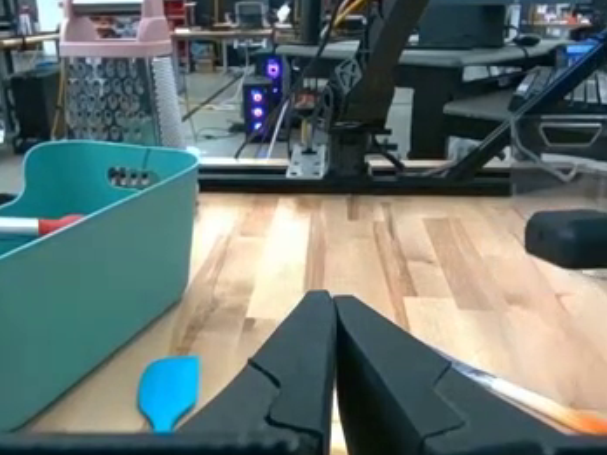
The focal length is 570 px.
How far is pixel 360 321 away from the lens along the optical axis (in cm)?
9.3

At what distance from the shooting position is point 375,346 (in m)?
0.082

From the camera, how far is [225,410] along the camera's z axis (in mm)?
62

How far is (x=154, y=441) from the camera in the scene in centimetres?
3.6

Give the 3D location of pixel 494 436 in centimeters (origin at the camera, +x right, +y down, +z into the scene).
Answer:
(1.9, 2.1, 5.8)

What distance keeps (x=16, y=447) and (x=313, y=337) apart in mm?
54

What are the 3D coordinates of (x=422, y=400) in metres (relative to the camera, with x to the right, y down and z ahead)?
(0.014, 0.020, 0.067)

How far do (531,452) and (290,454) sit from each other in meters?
0.018

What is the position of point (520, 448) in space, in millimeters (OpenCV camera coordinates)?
(16, 16, 42)

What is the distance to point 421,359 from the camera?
0.253 ft

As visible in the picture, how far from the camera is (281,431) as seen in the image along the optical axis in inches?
2.27

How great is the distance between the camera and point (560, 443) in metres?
0.037

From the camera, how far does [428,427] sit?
0.061m

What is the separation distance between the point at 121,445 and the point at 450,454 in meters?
0.034

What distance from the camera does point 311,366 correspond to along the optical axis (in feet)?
0.243
